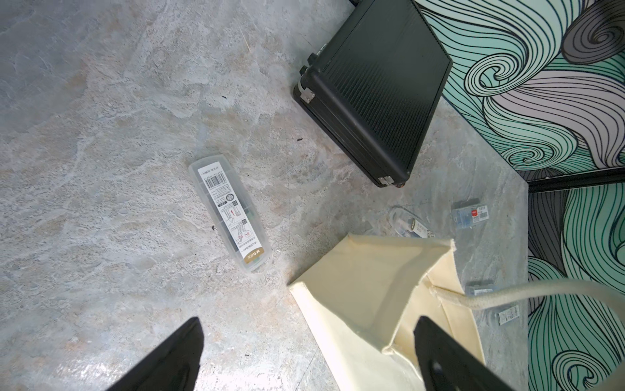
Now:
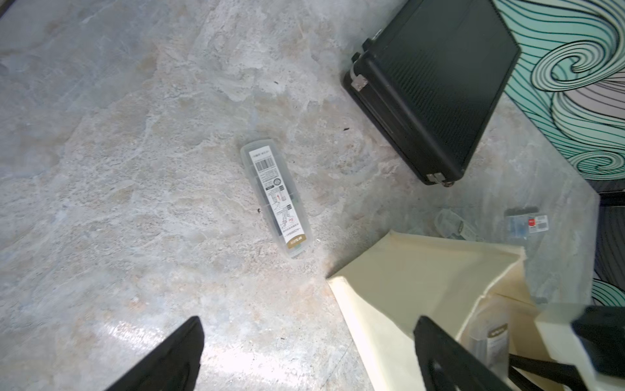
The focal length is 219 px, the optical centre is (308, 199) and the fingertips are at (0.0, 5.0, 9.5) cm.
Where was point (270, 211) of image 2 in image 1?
[224, 228]
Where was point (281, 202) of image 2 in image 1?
[235, 218]
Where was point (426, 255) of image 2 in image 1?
[376, 256]
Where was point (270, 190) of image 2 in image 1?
[222, 206]
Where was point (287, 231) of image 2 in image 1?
[244, 246]
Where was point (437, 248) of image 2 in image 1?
[387, 246]
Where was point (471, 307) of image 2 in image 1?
[408, 297]
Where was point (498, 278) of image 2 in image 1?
[431, 269]
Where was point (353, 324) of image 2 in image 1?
[316, 329]
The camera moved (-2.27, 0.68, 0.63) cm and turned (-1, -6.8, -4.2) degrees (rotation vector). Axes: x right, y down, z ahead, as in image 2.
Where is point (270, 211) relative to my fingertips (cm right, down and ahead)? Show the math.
In image 1: (224, 228)
Lens distortion: small
With the camera's turn undone = (224, 228) rotated by (1, 6.8, 4.2) degrees = (251, 218)
Disparity in x = 251 - 270 = -19 px
Pixels from centre = 251 - 308 = -57 px
Depth = (focal length · move right - pixels from centre · move ahead) / disparity = (219 · (-2.27) - (-57) · 0.63) / (-19) = (-497.13 - (-35.91)) / (-19) = -461.22 / (-19) = 24.3 cm
Right of the camera ≈ -4.3 cm
Down from the camera ≈ 1.2 cm
From the fingertips = (right, down, depth) - fingertips = (-4.3, 1.2, 24.3) - (0.0, 5.0, 9.5) = (-4.3, -3.8, 14.8) cm
Between the fingers? no
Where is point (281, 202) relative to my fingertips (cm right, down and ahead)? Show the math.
In image 1: (235, 218)
Lens distortion: small
With the camera's turn undone = (235, 218) rotated by (1, 6.8, 4.2) degrees = (262, 209)
Disparity in x = 262 - 281 = -19 px
Pixels from centre = 262 - 308 = -46 px
Depth = (focal length · move right - pixels from centre · move ahead) / disparity = (219 · (-2.27) - (-46) · 0.63) / (-19) = (-497.13 - (-28.98)) / (-19) = -468.15 / (-19) = 24.6 cm
Right of the camera = (x - centre x) · depth / focal length = (281 - 308) · 24.6 / 219 = -3.0 cm
Down from the camera = (y - centre y) · depth / focal length = (202 - 199) · 24.6 / 219 = 0.3 cm
From the fingertips = (right, down, depth) - fingertips = (-3.0, 0.3, 24.6) - (0.0, 5.0, 9.5) = (-3.0, -4.7, 15.1) cm
Between the fingers? no
